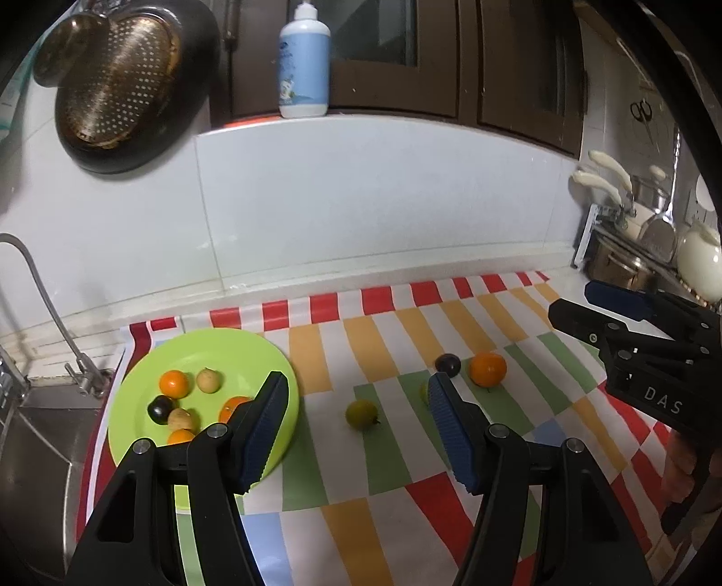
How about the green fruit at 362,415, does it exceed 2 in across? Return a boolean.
False

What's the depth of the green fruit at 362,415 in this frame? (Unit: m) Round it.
The depth is 0.22 m.

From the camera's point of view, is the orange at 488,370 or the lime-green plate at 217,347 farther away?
That would be the lime-green plate.

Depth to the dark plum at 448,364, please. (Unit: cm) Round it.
It's roughly 27 cm from the lens.

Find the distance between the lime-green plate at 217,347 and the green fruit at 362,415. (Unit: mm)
Roughly 185 mm in a straight line.

